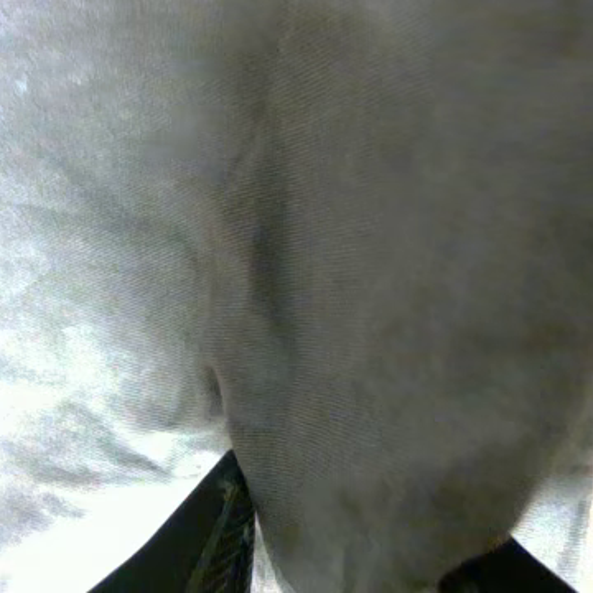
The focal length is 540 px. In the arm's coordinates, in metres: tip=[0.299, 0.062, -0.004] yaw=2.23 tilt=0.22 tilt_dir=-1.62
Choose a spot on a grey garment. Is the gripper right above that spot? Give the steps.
Grey garment: pixel (302, 206)
Spot straight below the gripper: (332, 459)
Gap right in the image ≈ -0.006 m
Gap up in the image ≈ 0.048 m
Image right, in the arm's axes = (cos(yaw), sin(yaw)) = (cos(2.23), sin(2.23)) = (-0.612, 0.790)
Image up, in the arm's axes = (-sin(yaw), cos(yaw)) = (-0.790, -0.612)
Move = gap right × image right + gap up × image up = -0.006 × (-0.612, 0.790) + 0.048 × (-0.790, -0.612) = (-0.034, -0.034) m
Goal = tip + move = (0.299, 0.062) + (-0.034, -0.034) = (0.265, 0.028) m
Length of the move = √((-0.034)² + (-0.034)²) = 0.048 m
Lined up (within 0.02 m)? 0.048 ≥ 0.02, so no
